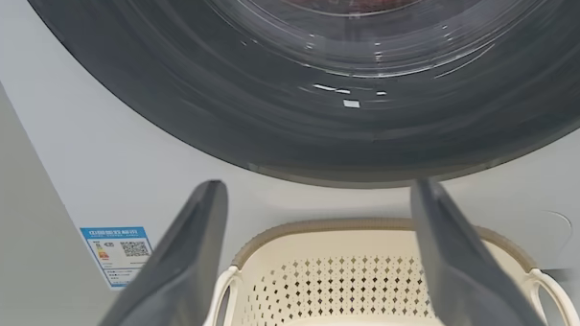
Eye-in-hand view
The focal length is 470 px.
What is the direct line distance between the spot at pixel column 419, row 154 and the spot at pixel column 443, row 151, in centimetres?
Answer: 1.9 centimetres.
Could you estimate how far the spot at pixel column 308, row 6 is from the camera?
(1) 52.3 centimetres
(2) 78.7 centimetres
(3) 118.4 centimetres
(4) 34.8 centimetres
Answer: (4)
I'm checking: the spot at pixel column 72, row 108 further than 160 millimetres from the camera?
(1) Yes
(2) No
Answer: (1)
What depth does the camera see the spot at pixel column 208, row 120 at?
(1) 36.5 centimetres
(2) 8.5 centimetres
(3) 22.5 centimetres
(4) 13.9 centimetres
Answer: (1)
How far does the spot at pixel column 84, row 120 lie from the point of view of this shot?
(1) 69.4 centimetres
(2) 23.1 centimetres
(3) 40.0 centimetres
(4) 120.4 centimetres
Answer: (3)
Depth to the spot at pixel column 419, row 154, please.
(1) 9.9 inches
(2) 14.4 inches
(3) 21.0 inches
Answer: (2)
